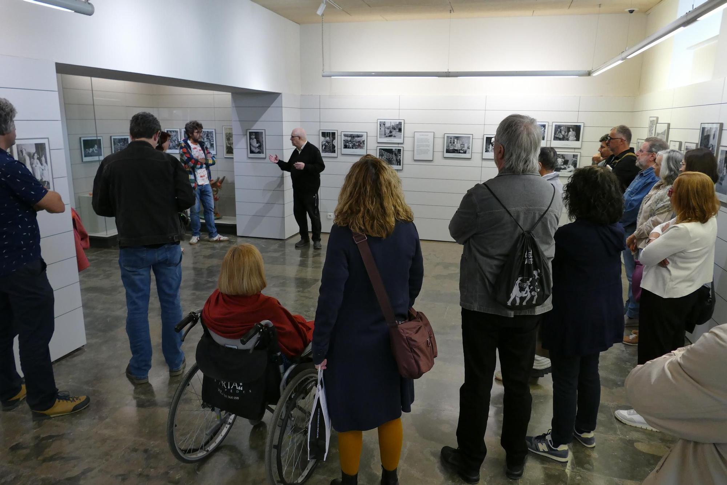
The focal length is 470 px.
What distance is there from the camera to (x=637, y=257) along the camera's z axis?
4.16 metres

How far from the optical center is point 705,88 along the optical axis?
451cm

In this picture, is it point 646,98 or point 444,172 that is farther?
point 444,172

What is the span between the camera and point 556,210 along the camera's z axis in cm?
221

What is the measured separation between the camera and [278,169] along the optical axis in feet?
25.1

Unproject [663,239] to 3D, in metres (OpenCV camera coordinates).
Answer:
(1.73, -0.02, 2.73)

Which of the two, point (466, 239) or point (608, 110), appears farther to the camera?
point (608, 110)

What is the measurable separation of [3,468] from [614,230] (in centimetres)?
346

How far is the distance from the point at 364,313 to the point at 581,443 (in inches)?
70.3

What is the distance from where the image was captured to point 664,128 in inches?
225

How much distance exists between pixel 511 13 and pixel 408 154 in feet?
8.43

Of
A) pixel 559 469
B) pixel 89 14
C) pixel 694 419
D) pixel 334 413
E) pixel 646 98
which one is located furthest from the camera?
pixel 646 98

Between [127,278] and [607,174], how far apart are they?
3056mm

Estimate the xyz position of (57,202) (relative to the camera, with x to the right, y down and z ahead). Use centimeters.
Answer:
(-182, -24, 282)

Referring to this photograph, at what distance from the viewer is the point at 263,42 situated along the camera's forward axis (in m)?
6.83

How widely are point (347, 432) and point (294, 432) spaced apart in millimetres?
644

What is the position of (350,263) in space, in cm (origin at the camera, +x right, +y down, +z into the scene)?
(-5, 8, 193)

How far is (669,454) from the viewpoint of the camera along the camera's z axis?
1.23 metres

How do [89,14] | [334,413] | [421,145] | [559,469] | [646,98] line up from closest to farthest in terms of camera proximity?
[334,413], [559,469], [89,14], [646,98], [421,145]

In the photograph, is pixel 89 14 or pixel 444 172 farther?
pixel 444 172

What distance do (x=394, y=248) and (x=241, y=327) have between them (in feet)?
2.86

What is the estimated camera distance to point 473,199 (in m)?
2.19

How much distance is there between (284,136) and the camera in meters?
7.54
